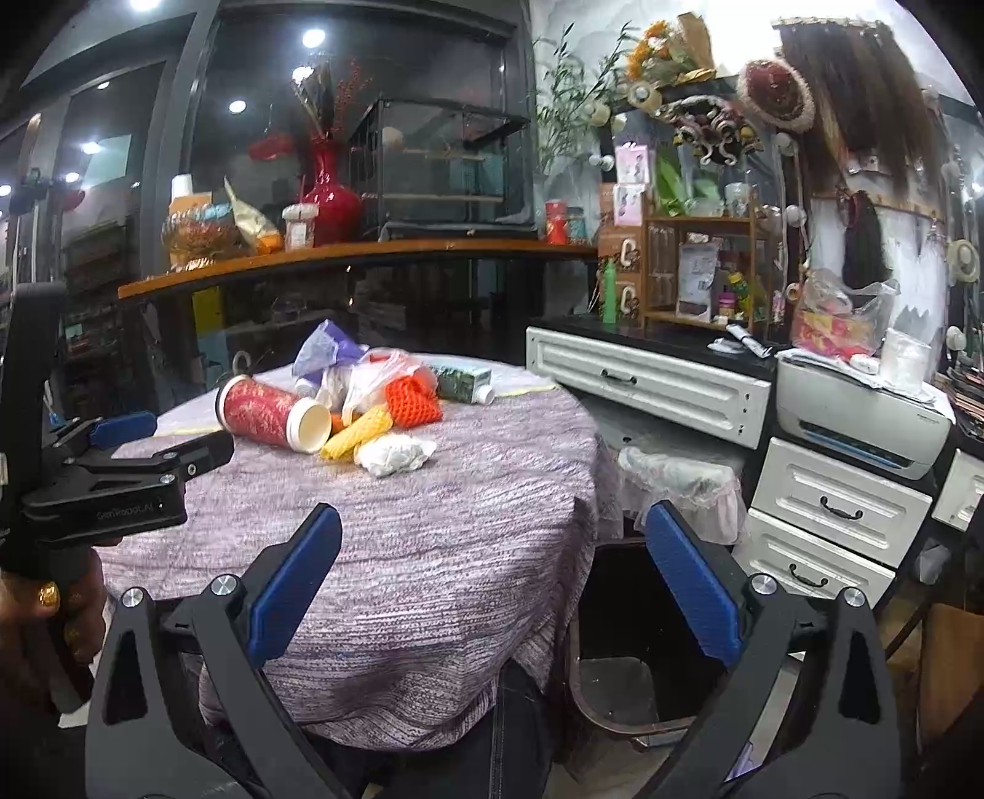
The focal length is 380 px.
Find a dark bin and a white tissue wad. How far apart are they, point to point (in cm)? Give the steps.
Dark bin: pixel (640, 678), depth ≈ 50.6 cm
White tissue wad: pixel (391, 453), depth ≈ 37.3 cm
Offset in the image plane ≈ 58.1 cm
Depth offset = 50.6 - 37.3 = 13.3 cm
Distance = √(offset in the image plane² + depth offset²) = √(58.1² + 13.3²) = 59.6 cm
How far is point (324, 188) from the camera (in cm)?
103.1
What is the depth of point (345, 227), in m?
1.070
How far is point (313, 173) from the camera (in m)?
1.116
